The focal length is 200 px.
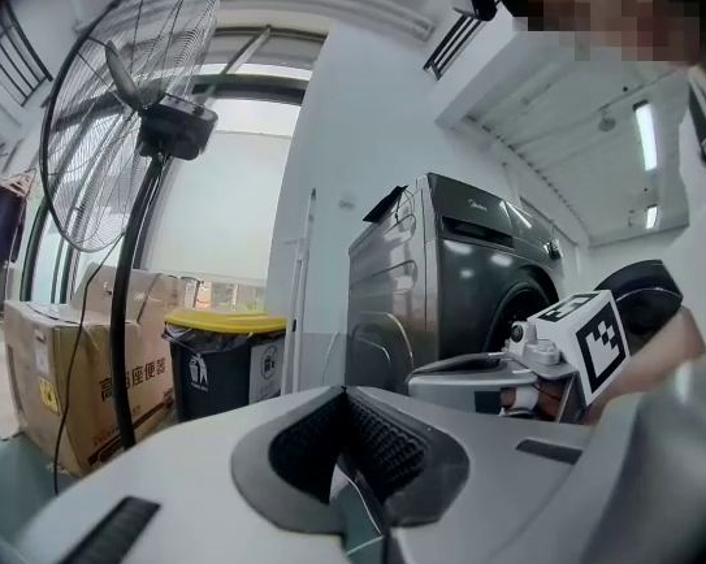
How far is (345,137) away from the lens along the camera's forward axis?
1.145m

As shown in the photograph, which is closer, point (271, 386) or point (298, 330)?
point (298, 330)

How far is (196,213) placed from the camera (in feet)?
3.540

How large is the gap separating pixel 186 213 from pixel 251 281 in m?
0.690

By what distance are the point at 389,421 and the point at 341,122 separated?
1592mm

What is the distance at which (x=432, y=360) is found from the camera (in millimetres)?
272

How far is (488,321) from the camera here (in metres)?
0.303

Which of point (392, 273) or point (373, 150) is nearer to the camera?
point (392, 273)

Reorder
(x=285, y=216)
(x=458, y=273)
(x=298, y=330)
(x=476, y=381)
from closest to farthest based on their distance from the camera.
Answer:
1. (x=476, y=381)
2. (x=458, y=273)
3. (x=298, y=330)
4. (x=285, y=216)

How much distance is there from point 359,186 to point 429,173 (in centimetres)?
88.2

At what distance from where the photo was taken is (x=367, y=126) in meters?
1.220

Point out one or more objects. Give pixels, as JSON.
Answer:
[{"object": "yellow-lidded bin", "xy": [225, 354]}]

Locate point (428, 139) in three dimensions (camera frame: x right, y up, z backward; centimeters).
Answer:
(63.1, 119.5, -140.1)

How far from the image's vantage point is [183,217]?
1048 millimetres

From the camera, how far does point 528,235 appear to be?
1.208 feet

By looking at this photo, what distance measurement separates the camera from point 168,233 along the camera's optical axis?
1000mm

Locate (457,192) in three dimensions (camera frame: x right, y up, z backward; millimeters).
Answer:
(189, 163, -320)

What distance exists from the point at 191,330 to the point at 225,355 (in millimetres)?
120
